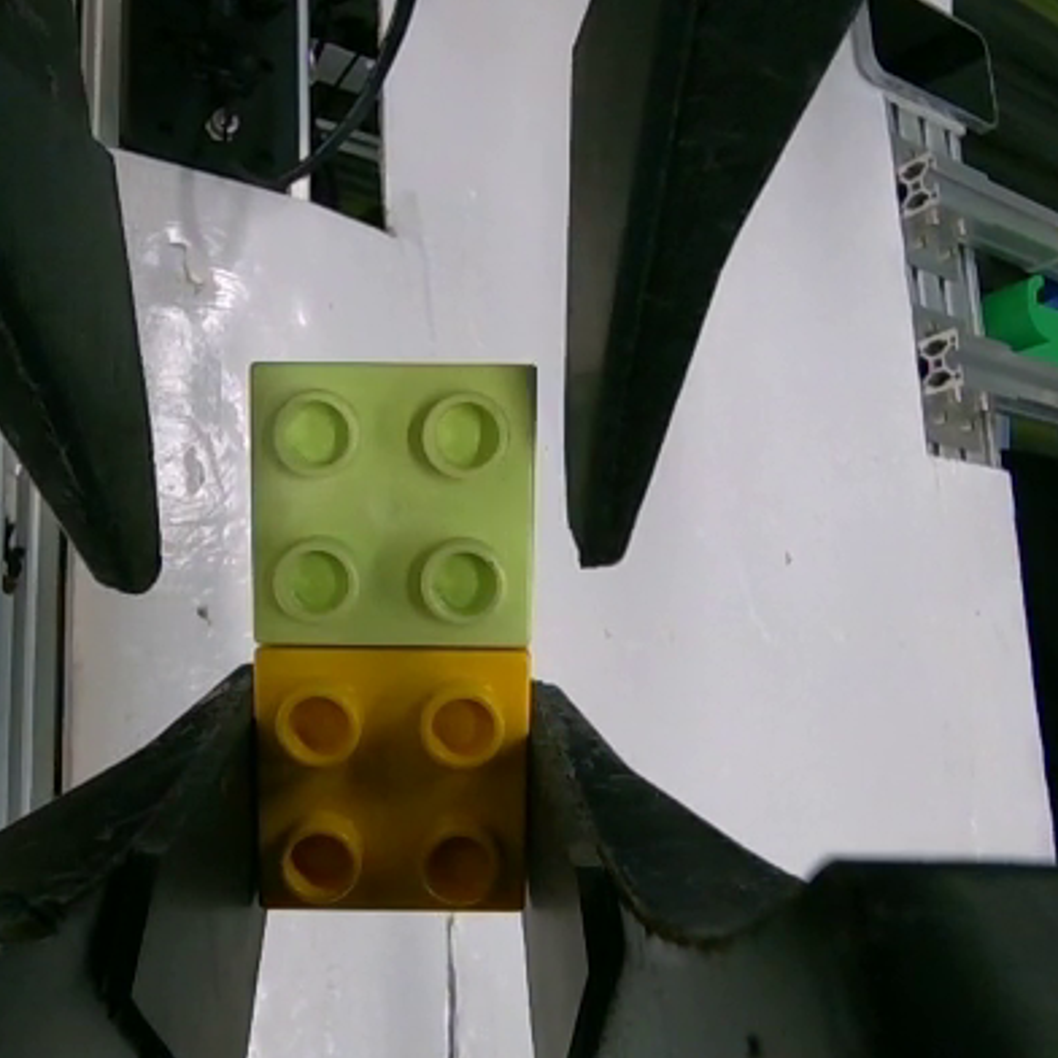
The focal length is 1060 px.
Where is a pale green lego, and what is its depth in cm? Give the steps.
Pixel: (395, 470)
Opposite edges: (252, 504), (533, 504)
Size in pixels = 533 - 252 = 281 px
Actual size ≈ 3.1 cm
Distance from the camera = focal length · actual size / size in pixels = 1060 · 3.1 / 281 = 11.7 cm
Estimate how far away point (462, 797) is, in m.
0.122
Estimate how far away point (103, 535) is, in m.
0.112
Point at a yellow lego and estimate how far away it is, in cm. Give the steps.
Pixel: (390, 746)
Opposite edges: (391, 649), (391, 908)
Size in pixels = 908 - 649 = 259 px
Actual size ≈ 3.1 cm
Distance from the camera = focal length · actual size / size in pixels = 1060 · 3.1 / 259 = 12.7 cm
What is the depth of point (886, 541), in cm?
61.5
